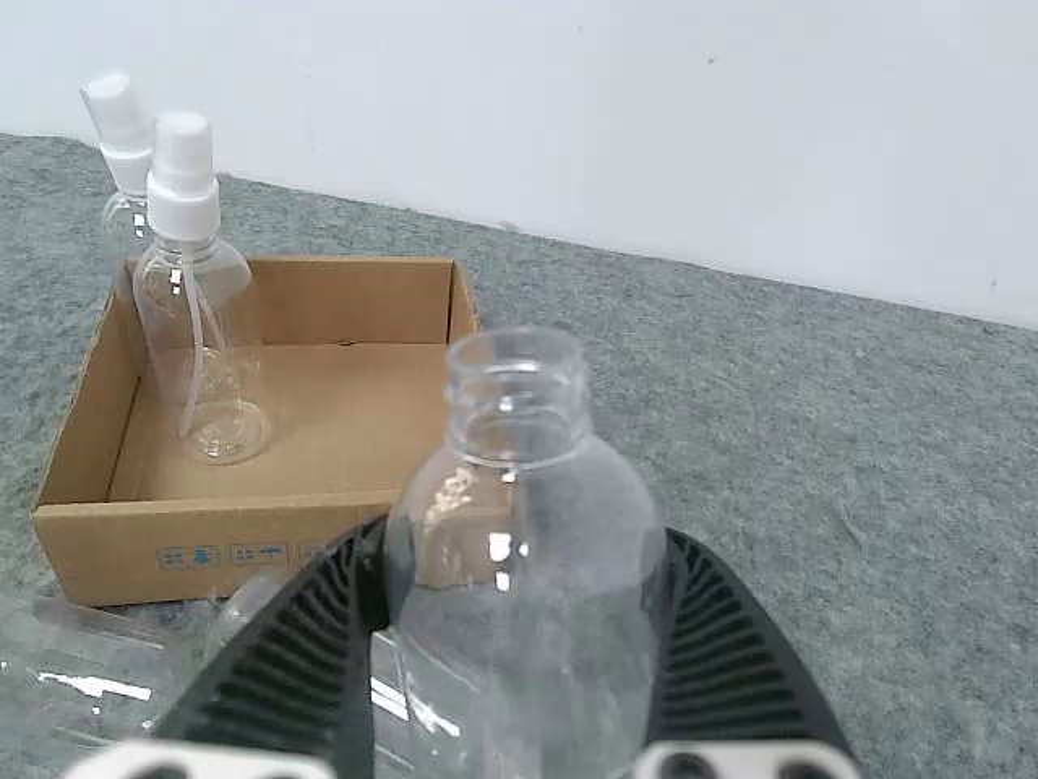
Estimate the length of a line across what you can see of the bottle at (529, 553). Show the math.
True span ≈ 4.4 cm
Opposite edges: (386, 553), (664, 553)
Span in the image = 664 − 386 = 278 px
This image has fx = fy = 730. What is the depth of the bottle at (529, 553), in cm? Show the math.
Distance = focal length × true span ÷ span in the image = 730 × 4.4 ÷ 278 = 11.6 cm
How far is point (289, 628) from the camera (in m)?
0.097
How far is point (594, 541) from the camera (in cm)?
11.2
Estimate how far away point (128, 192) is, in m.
0.335
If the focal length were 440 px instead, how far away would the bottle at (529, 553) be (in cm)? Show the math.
Distance = focal length × true span ÷ span in the image = 440 × 4.4 ÷ 278 = 7.0 cm
